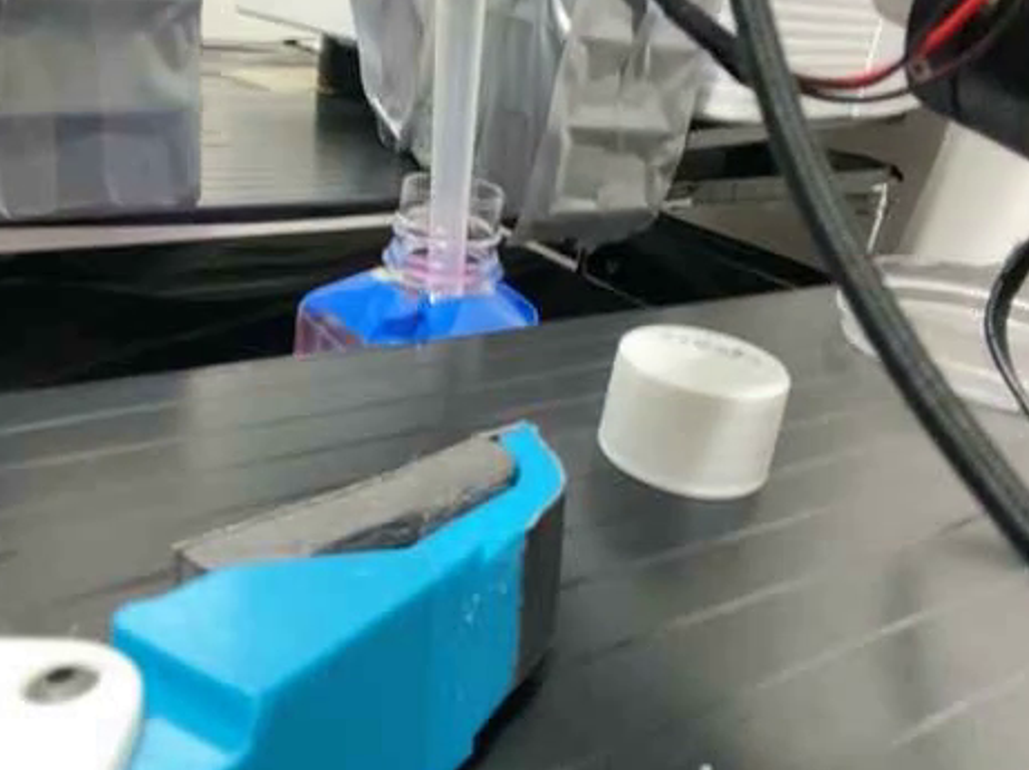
[request] need width of the white cap
Tell me briefly.
[reply] The white cap: about 3.7 cm.
[request] Which object has the greater depth, the white cap or the bottle? Answer in a sentence.
[reply] The bottle, it's more distant.
[request] Using depth, how far is the white cap at pixel column 697, row 398 from the bottle at pixel column 389, row 304? Tell me briefly.
[reply] Around 12.6 cm, point to point.
